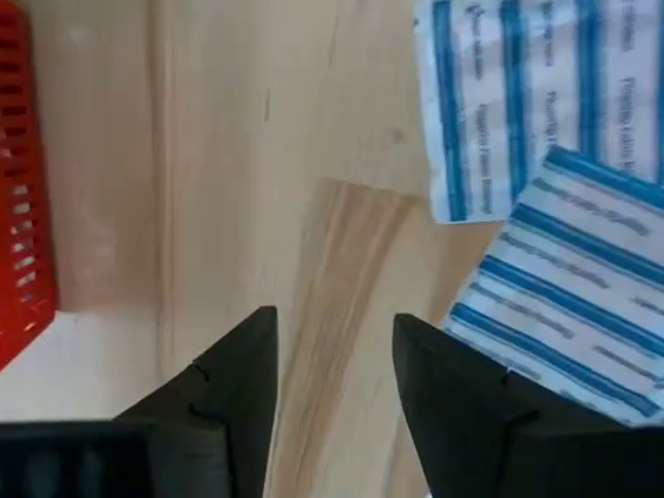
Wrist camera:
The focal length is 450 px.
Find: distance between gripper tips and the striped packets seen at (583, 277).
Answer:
The fingertips are 6.7 cm from the striped packets seen at (583, 277).
